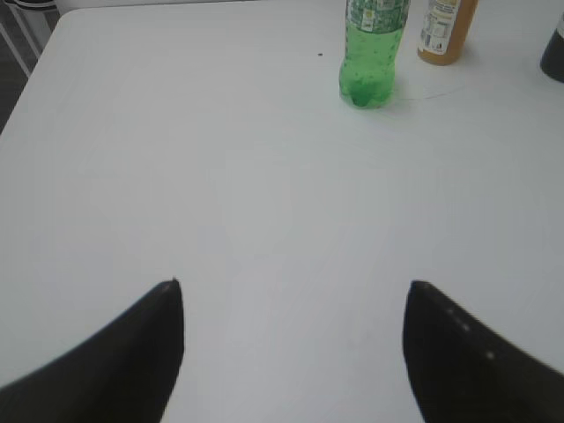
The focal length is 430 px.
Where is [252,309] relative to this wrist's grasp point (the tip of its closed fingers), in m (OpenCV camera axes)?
(-0.028, 0.056, 0.228)

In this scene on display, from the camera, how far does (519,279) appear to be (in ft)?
1.21

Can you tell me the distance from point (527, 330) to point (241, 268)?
0.23 m

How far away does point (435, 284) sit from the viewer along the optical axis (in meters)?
0.36

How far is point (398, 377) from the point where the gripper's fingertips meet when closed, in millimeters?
236

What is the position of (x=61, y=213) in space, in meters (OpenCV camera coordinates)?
(-0.205, 0.013, 0.400)

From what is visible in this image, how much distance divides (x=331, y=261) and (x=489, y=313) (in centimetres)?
13.1

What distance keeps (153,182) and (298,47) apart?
287 mm

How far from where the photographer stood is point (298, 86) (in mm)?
532

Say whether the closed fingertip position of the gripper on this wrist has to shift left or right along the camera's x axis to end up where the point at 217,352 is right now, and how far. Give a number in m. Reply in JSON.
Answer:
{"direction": "left", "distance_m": 0.053}

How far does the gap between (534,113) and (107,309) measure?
1.628ft

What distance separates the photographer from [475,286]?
0.36m

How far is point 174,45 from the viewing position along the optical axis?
577 millimetres

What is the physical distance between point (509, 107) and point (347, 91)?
0.19 m

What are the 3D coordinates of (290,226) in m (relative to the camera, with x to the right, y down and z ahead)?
(0.005, 0.026, 0.400)

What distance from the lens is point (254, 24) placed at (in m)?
0.62

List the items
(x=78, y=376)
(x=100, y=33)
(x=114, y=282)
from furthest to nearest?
(x=100, y=33) > (x=114, y=282) > (x=78, y=376)

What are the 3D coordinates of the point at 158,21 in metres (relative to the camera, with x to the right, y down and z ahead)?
(-0.178, -0.250, 0.612)

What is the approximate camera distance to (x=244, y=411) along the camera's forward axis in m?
0.30

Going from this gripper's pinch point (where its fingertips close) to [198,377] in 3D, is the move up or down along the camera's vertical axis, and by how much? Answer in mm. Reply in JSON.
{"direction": "down", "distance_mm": 97}

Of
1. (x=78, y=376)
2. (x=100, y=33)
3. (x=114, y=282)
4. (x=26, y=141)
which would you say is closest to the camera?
(x=78, y=376)

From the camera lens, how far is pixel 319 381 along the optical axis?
316 mm

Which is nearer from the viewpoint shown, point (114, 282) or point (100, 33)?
point (114, 282)

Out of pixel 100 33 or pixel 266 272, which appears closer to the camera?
pixel 266 272

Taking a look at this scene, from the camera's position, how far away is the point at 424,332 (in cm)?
10.4

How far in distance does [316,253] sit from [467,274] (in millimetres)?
129

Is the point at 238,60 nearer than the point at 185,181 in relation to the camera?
No
